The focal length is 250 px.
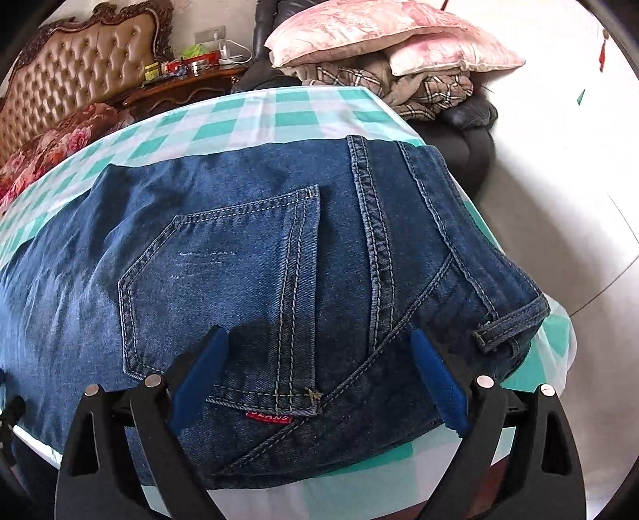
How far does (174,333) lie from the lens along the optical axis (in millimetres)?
108

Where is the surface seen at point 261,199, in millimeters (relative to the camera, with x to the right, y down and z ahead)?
(-38, -43, 154)

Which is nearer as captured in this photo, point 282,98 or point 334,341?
point 334,341

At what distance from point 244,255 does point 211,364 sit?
6.5 centimetres

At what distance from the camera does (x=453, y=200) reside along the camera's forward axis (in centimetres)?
13.6

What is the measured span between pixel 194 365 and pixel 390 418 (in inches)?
3.12

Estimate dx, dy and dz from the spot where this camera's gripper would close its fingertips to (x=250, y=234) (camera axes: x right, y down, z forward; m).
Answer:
(-0.043, -0.055, 0.012)

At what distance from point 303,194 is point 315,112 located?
0.760 ft

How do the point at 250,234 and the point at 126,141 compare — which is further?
the point at 126,141

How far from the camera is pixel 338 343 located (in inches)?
4.05

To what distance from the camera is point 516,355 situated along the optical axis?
82 mm

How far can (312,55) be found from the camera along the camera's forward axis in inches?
17.85

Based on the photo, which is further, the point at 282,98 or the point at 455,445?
the point at 282,98

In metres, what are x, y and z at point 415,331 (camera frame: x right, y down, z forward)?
(0.041, 0.028, 0.097)

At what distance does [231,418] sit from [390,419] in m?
0.066

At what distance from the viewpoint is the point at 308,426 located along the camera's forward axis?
3.24 inches

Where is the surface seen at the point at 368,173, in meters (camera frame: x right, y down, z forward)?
(0.030, -0.059, 0.148)

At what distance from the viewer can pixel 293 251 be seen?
0.423 ft

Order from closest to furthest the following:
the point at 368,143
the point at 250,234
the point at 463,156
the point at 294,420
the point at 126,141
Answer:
the point at 294,420 < the point at 250,234 < the point at 368,143 < the point at 126,141 < the point at 463,156

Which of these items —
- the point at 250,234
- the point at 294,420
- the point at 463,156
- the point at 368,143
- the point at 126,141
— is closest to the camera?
the point at 294,420

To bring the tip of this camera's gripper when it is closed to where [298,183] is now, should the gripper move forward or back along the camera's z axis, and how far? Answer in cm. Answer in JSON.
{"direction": "forward", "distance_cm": 2.5}

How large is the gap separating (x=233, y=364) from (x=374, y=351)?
0.207 feet

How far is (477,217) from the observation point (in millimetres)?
178

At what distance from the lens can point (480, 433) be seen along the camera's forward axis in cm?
4.4

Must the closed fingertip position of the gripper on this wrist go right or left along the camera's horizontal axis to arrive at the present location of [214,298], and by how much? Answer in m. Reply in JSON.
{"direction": "left", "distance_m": 0.056}

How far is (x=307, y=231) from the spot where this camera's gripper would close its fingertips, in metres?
0.056

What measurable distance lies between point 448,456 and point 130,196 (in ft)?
1.026
